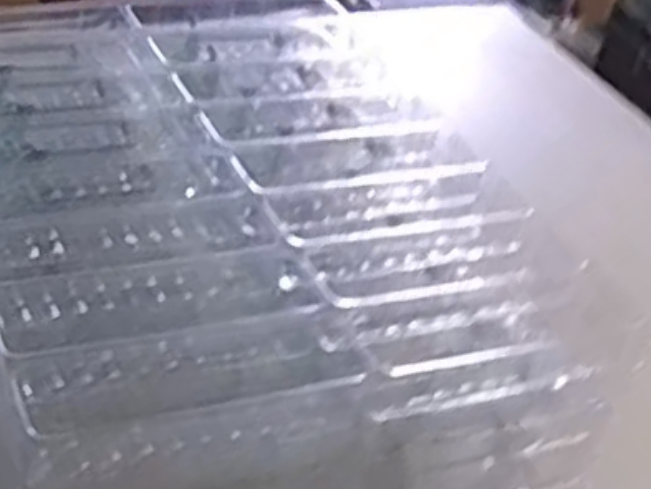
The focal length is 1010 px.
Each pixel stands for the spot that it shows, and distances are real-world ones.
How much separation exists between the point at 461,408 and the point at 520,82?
2.860 feet

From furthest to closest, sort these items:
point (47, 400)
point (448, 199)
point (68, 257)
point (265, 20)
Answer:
point (265, 20) → point (448, 199) → point (68, 257) → point (47, 400)

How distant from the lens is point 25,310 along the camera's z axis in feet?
1.643

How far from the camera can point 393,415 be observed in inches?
19.69

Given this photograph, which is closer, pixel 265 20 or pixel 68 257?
pixel 68 257

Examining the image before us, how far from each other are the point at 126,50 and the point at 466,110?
2.305 ft

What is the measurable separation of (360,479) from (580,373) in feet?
0.427

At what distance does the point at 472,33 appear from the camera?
1.335 metres

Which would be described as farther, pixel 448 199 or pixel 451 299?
pixel 448 199

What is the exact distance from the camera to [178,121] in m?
0.657

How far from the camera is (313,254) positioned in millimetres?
563

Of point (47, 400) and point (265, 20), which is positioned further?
point (265, 20)

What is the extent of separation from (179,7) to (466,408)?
16.19 inches

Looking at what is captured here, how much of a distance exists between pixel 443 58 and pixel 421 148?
67.4 cm

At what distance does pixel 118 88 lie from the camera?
0.679 metres

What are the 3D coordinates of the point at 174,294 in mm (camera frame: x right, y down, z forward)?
(-81, 27, 536)

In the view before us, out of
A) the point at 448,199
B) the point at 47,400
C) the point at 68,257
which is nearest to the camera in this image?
the point at 47,400

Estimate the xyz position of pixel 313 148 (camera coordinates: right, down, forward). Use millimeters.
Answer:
(-9, -62, 670)

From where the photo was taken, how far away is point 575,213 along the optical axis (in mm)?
1336

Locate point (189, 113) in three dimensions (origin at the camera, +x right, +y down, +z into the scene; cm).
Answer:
(-8.9, -8.4, 65.9)

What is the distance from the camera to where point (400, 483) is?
53.5 cm

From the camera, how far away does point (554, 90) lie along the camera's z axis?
52.09 inches

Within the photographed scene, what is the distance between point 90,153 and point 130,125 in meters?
0.041
